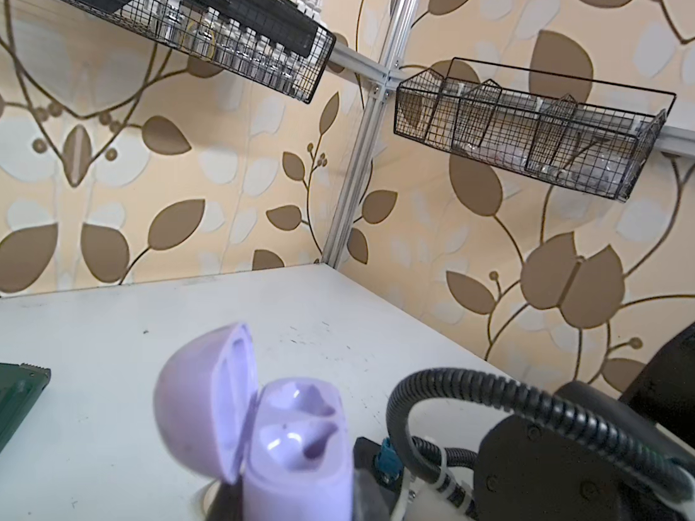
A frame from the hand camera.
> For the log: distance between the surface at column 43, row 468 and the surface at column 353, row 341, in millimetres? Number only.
449
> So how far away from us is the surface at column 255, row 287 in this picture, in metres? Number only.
0.746
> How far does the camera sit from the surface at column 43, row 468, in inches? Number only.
12.3
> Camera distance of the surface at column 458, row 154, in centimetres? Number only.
75.1
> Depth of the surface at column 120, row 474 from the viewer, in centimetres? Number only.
33.2
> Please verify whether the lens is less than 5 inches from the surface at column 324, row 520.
yes
